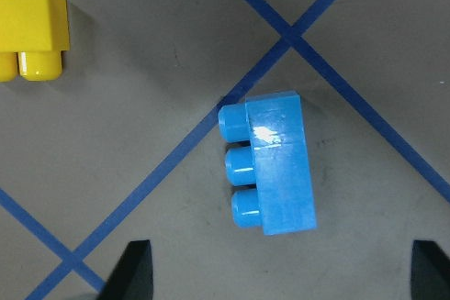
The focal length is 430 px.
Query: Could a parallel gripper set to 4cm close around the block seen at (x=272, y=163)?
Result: no
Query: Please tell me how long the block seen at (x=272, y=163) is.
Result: Maybe 9.5cm.
